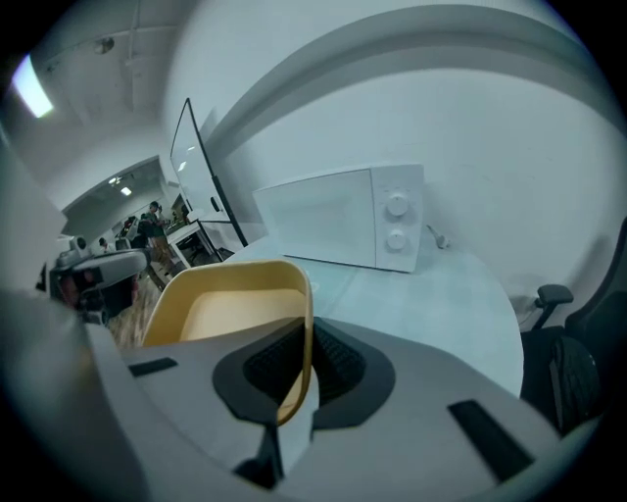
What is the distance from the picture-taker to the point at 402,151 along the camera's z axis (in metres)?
0.451

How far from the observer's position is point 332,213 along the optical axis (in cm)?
33.6

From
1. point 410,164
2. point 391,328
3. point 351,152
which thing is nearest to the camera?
point 410,164

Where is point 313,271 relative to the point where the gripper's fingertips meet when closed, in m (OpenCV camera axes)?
(0.008, 0.013, 0.331)

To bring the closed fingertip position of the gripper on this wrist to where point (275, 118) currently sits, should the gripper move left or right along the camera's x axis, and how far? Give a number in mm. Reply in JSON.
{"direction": "left", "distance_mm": 202}

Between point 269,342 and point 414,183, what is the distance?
0.295m

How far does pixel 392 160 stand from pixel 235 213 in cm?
159.1

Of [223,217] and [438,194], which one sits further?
[223,217]

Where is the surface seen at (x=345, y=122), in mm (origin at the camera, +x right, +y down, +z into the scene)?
(132, -529, 499)

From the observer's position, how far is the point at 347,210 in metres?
0.312

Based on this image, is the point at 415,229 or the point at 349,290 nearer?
the point at 415,229

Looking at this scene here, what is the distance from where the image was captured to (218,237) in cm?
244.0

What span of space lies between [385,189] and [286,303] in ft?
0.831

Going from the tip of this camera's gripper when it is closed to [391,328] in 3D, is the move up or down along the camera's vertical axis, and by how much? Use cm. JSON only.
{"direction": "down", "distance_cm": 9.6}

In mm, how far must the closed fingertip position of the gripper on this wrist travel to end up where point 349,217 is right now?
261

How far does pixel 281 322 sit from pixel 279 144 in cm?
93.1

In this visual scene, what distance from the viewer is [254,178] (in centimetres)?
103.4

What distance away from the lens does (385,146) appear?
0.476 meters

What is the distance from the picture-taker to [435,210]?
0.487 metres

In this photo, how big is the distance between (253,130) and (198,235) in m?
2.661

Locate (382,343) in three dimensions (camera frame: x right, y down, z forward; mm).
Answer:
(38, 53, 70)

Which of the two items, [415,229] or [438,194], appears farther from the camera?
[438,194]

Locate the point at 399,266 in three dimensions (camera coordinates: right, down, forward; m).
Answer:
(0.204, 0.041, 0.323)

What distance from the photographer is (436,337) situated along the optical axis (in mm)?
192

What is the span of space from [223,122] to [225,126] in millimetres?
108

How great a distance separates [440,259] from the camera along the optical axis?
0.331m

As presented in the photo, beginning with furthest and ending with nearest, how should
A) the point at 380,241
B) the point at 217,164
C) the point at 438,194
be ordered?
1. the point at 217,164
2. the point at 438,194
3. the point at 380,241
